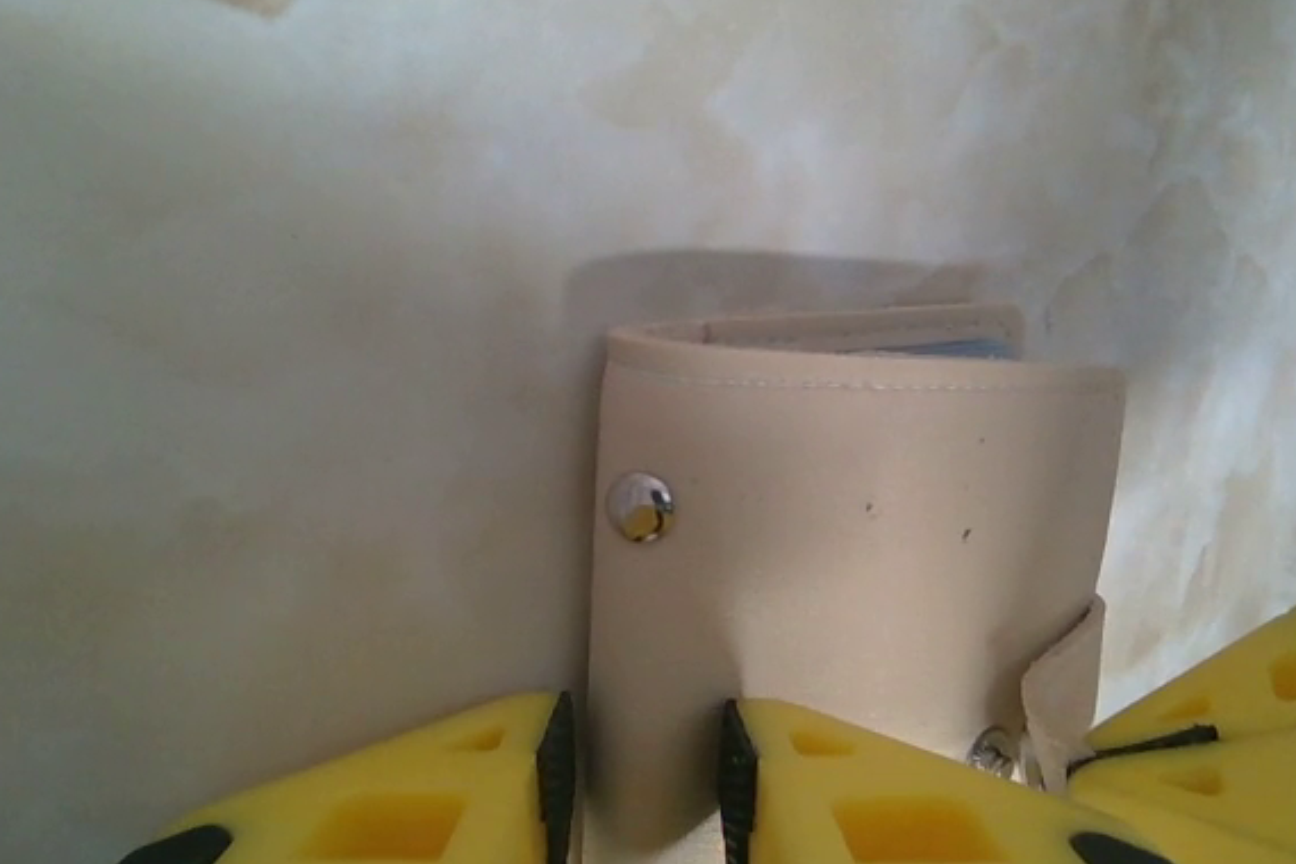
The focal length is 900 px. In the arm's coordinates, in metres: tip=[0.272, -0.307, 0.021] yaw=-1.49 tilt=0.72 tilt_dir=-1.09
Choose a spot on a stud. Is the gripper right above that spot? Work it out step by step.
Stud: at (642, 508)
Where the gripper would land: (649, 738)
Gap right in the picture ≈ -0.003 m
Gap up in the picture ≈ 0.026 m
Picture right, in the arm's axes = (cos(yaw), sin(yaw)) = (cos(-1.49), sin(-1.49)) = (0.081, -0.997)
Picture up, in the arm's axes = (-sin(yaw), cos(yaw)) = (0.997, 0.081)
Move = gap right × picture right + gap up × picture up = -0.003 × (0.081, -0.997) + 0.026 × (0.997, 0.081) = (0.026, 0.005) m
Target = tip + move = (0.272, -0.307) + (0.026, 0.005) = (0.298, -0.302) m
Distance to move = √(0.026² + 0.005²) = 0.026 m
Lined up (within 0.02 m)? 0.026 ≥ 0.02, so no
